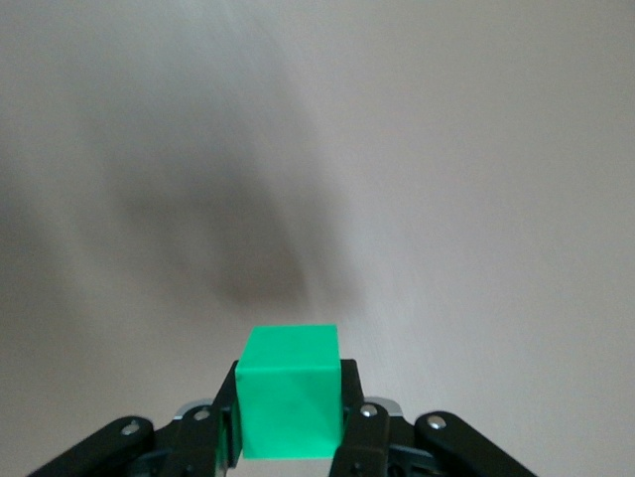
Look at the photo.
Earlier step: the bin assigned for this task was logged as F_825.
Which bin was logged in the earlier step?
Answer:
Bin F_825
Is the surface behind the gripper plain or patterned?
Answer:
Plain
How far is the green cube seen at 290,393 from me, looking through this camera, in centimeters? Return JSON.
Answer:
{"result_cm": 12.4}
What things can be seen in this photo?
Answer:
A green cube held between black gripper fingers with metal screws, against a plain greyish surface with a shadow.
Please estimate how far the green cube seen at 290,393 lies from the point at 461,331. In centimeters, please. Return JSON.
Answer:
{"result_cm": 14.2}
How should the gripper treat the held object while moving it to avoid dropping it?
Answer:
Keep a steady, firm grip
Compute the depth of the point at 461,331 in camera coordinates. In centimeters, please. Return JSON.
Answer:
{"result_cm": 23.0}
